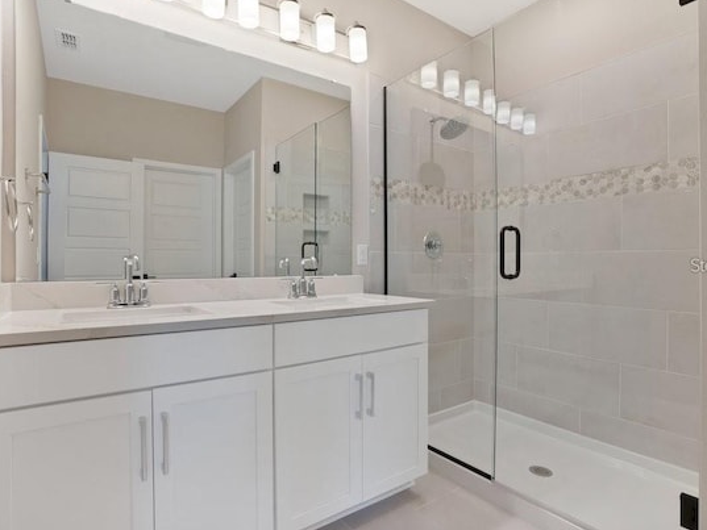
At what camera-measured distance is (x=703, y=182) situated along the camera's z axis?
3.31 ft

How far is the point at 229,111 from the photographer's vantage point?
71.7 inches

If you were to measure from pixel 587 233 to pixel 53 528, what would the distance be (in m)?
2.52

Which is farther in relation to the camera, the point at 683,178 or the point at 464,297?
the point at 464,297

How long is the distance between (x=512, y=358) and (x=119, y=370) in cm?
224

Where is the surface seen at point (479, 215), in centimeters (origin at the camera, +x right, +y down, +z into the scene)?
(79, -31, 256)

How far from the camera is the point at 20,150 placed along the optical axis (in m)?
1.37

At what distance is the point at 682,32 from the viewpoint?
189cm

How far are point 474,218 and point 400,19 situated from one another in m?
1.29

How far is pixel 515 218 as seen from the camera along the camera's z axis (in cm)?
255

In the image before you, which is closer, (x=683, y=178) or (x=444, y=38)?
(x=683, y=178)

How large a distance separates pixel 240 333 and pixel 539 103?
222 centimetres

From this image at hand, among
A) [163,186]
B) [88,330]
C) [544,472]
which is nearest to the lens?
[88,330]

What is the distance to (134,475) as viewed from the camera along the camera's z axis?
110cm

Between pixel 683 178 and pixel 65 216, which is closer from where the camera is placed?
pixel 65 216

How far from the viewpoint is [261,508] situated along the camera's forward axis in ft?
4.35

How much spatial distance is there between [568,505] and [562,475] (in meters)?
0.29

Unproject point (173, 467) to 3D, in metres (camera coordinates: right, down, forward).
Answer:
(-0.52, 0.58, 1.16)

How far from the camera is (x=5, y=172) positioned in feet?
4.33

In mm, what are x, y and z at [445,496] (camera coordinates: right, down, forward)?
(417, 1049, 1848)

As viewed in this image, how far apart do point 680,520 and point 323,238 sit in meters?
1.89

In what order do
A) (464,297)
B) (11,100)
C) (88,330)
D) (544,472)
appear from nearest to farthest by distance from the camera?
(88,330) → (11,100) → (544,472) → (464,297)

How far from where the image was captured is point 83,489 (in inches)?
40.8
